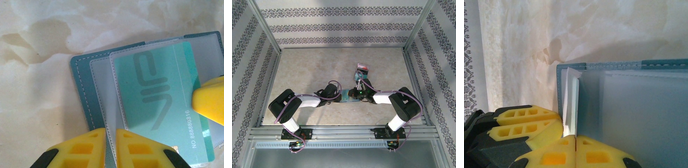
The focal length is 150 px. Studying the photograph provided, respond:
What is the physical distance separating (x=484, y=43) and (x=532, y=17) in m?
0.41

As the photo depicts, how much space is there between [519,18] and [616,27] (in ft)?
0.63

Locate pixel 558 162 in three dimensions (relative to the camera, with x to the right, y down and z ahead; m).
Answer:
(-0.009, 0.039, 0.071)

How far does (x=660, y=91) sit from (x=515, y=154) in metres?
0.11

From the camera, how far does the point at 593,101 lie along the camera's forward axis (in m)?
0.12

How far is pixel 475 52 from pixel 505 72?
37.2cm

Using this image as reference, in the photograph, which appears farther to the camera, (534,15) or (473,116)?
(534,15)

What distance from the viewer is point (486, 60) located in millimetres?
515

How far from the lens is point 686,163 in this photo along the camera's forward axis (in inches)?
2.76

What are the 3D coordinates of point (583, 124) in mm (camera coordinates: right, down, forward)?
(7, 38, 135)

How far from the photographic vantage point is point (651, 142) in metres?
0.08

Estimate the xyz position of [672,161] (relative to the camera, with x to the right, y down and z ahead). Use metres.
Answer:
(0.050, 0.040, 0.075)

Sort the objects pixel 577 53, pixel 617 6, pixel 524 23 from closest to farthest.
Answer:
pixel 617 6 → pixel 577 53 → pixel 524 23

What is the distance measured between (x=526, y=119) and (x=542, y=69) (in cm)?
6.8

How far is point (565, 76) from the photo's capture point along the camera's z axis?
0.15 m

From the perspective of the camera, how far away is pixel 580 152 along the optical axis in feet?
0.22

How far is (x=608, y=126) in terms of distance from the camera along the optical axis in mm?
110

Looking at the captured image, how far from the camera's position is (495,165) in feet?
0.38

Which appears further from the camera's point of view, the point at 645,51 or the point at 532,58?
the point at 532,58

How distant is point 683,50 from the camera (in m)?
0.07

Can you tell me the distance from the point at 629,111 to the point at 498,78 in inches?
15.10

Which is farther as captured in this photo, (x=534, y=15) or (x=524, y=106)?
(x=534, y=15)

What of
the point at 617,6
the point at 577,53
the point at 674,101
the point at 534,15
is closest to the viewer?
the point at 674,101
